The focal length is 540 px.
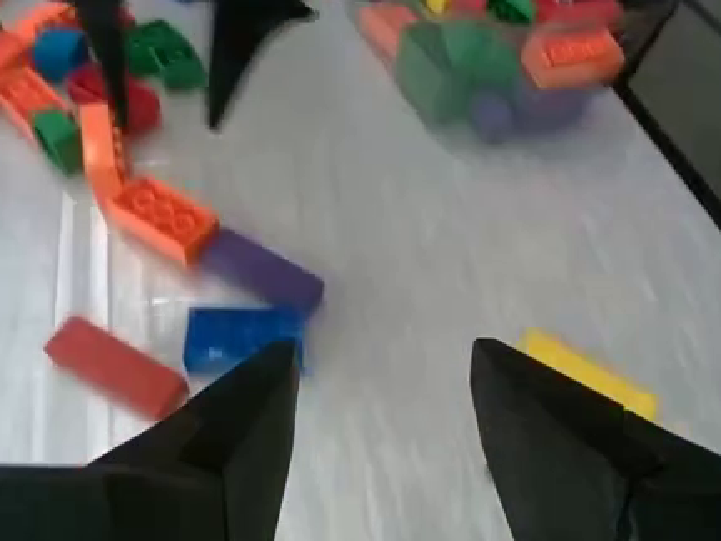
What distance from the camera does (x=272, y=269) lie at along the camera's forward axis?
319 millimetres

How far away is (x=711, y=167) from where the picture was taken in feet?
5.653

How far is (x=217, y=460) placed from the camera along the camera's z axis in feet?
0.200

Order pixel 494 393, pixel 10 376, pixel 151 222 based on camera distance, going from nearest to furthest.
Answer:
pixel 494 393 < pixel 10 376 < pixel 151 222

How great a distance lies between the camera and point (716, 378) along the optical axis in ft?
1.100

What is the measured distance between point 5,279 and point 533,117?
0.385 m

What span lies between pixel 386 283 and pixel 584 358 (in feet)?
0.414

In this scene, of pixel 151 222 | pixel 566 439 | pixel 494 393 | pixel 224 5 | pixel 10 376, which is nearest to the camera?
pixel 566 439

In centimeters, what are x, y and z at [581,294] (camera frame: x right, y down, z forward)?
(14.1, 1.6, 35.8)

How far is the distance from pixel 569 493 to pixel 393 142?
0.371 meters

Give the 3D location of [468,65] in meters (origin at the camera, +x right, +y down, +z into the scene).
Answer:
(0.076, -0.147, 0.394)

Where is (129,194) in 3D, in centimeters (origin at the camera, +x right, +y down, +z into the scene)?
(-14.6, -4.8, 33.0)

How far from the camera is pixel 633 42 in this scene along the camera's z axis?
1.356ft

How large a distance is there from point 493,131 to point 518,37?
68mm

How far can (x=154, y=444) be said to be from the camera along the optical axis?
63 mm

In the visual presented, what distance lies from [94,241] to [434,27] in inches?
11.20

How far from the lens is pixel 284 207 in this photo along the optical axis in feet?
1.209

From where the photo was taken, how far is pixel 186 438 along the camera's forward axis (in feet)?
0.213

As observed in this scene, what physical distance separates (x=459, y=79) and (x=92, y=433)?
336mm

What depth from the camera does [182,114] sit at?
1.346 ft

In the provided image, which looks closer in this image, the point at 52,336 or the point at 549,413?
the point at 549,413

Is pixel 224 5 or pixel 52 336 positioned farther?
pixel 52 336
